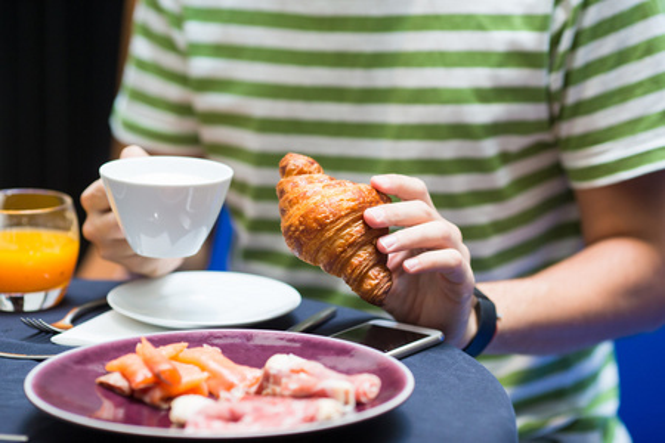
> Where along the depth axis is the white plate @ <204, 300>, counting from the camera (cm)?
109.6
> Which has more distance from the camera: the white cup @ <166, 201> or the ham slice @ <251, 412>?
white cup
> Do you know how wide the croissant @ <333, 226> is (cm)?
8.1
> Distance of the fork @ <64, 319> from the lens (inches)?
41.3
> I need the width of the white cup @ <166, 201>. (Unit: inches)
3.4
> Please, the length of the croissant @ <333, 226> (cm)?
13.3
